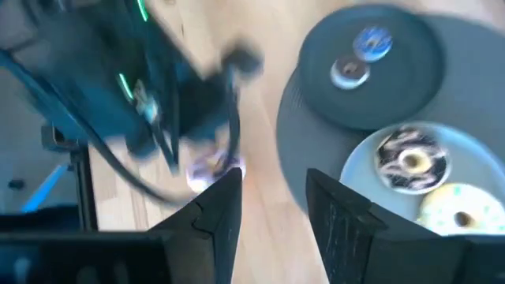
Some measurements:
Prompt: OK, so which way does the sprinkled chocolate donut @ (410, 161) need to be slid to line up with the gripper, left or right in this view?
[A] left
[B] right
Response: [A] left

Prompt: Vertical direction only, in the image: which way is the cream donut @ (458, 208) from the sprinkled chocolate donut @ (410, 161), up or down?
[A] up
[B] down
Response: [B] down

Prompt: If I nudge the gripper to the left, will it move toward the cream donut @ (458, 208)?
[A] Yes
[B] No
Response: [B] No

